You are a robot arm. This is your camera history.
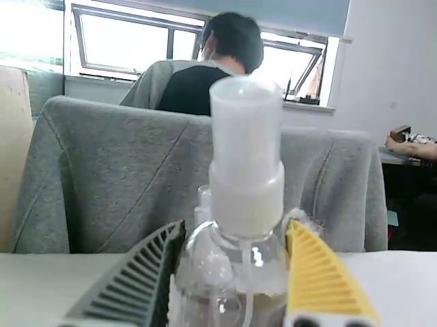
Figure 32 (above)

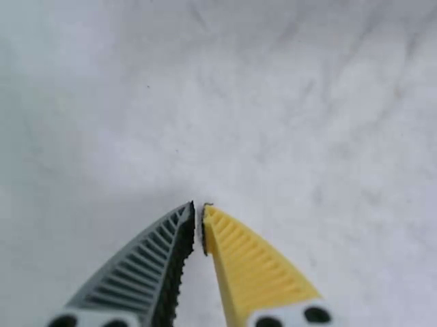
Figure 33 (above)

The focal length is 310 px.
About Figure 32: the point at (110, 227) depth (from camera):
0.44m.
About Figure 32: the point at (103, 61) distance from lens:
2.55m.
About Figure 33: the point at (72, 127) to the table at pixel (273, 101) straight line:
0.09m.
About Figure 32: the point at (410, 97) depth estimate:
2.70m.
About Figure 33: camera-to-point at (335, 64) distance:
0.13m.
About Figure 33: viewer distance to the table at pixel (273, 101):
0.13m.
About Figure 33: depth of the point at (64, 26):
0.14m.
